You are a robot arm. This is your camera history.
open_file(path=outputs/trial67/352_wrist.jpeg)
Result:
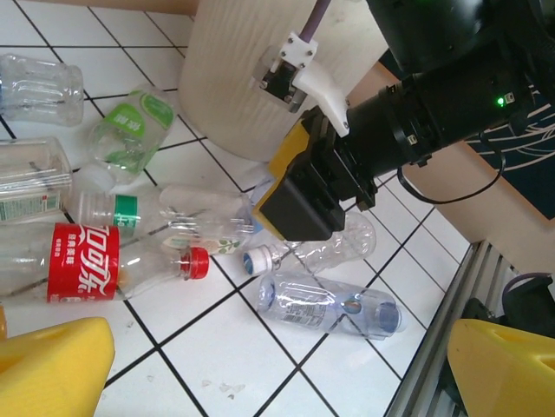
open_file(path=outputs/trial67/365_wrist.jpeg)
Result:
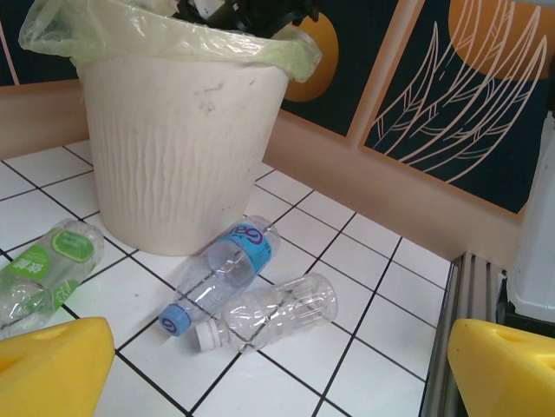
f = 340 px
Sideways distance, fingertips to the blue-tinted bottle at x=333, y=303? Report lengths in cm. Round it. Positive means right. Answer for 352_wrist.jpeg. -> +6
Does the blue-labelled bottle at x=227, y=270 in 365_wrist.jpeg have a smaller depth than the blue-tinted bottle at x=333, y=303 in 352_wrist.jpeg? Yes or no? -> no
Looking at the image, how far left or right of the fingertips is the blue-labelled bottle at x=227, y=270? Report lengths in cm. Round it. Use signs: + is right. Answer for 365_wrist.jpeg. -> -6
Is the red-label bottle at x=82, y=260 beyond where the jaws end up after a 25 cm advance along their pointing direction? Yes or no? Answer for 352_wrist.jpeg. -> no
